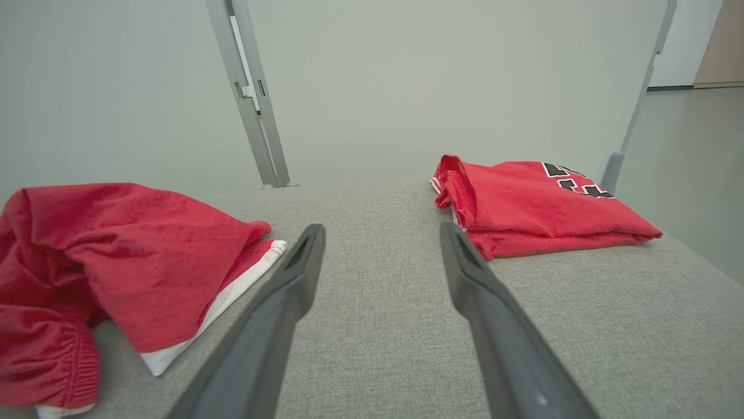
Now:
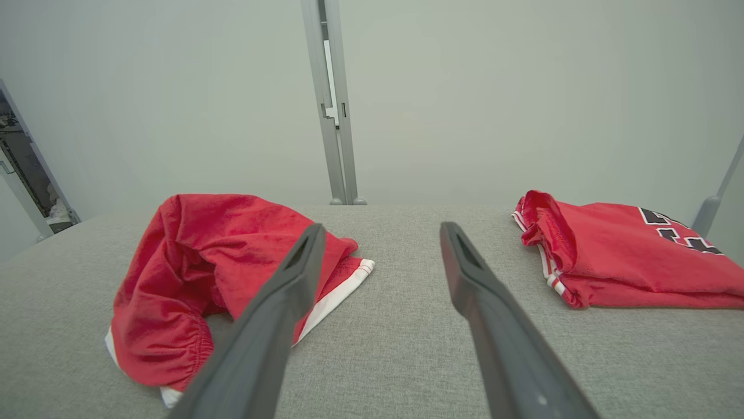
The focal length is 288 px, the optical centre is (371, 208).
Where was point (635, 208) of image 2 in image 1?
[539, 164]
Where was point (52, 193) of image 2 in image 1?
out of view
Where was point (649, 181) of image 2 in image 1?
[561, 141]
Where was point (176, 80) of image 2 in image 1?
[63, 66]
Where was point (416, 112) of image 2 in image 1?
[340, 87]
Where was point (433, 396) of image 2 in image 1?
[338, 366]
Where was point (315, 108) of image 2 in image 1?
[229, 87]
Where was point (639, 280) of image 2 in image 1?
[536, 228]
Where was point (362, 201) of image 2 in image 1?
[295, 185]
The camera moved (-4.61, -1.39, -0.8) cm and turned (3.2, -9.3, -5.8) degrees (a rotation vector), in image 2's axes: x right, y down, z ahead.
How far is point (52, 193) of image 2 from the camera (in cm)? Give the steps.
In image 1: out of view, so can't triangulate
Depth by eye ≈ 102.1 cm
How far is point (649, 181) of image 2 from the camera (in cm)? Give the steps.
In image 1: (561, 141)
Lens distortion: too large to triangulate
Depth by eye ≈ 70.2 cm
